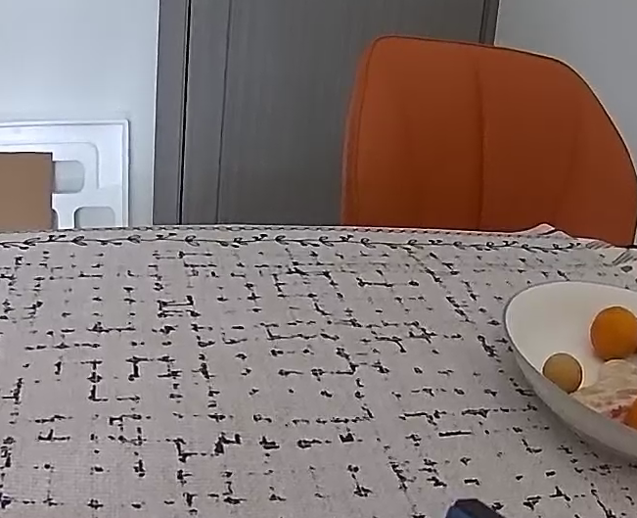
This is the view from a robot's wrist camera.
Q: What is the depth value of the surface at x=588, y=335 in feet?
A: Around 1.7 ft
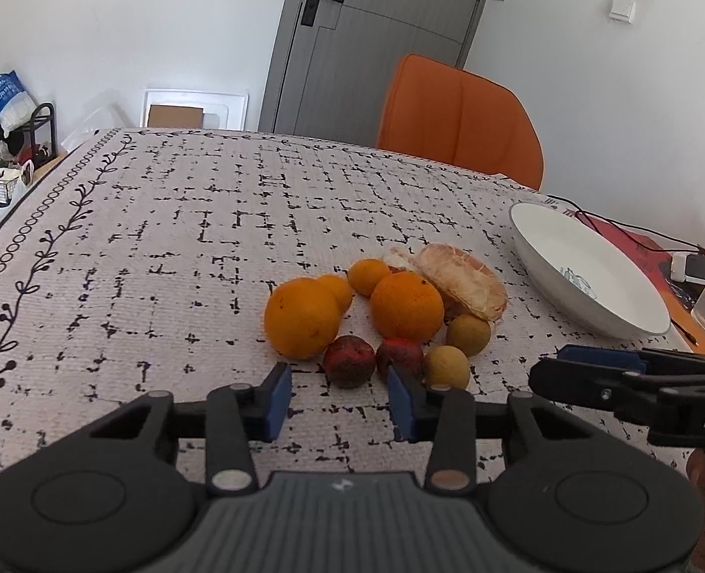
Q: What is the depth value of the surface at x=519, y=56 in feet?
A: Around 3.9 ft
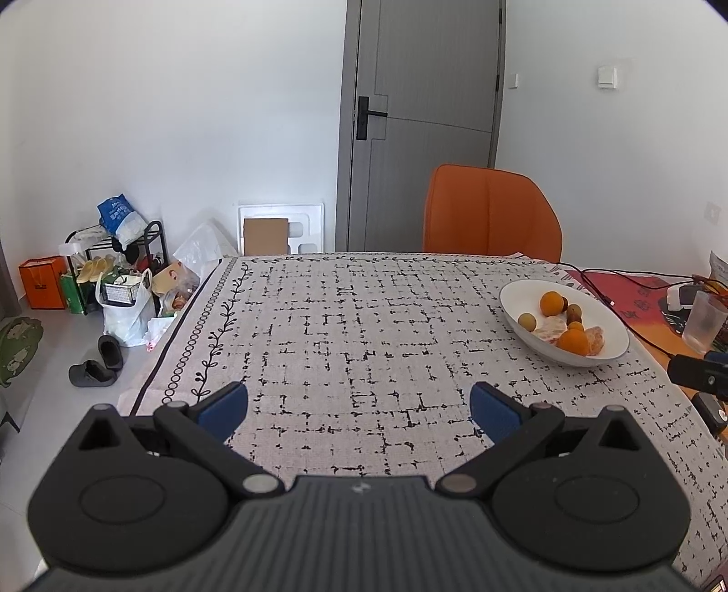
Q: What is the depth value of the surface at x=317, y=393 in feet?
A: Around 1.1 ft
